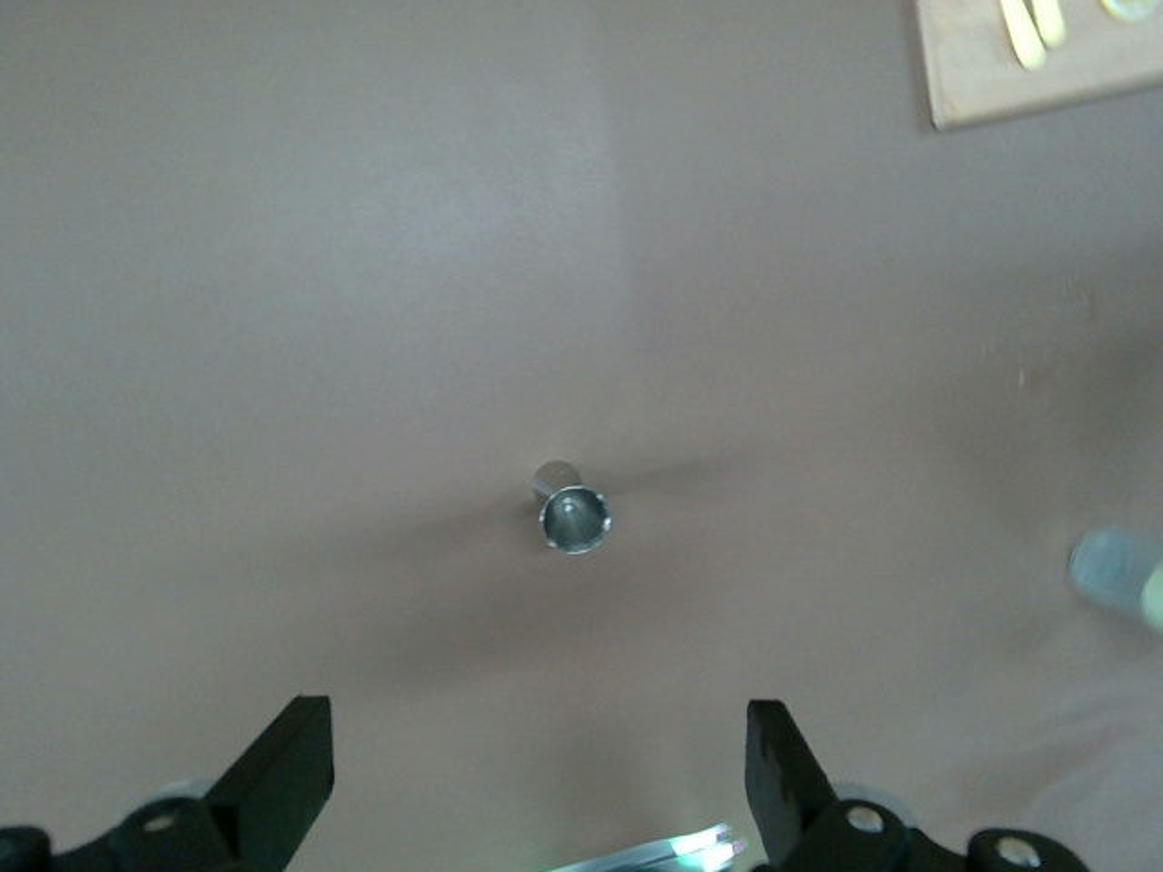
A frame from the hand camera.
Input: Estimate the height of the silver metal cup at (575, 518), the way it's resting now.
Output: 0.106 metres
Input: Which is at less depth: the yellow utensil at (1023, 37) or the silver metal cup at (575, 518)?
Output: the silver metal cup
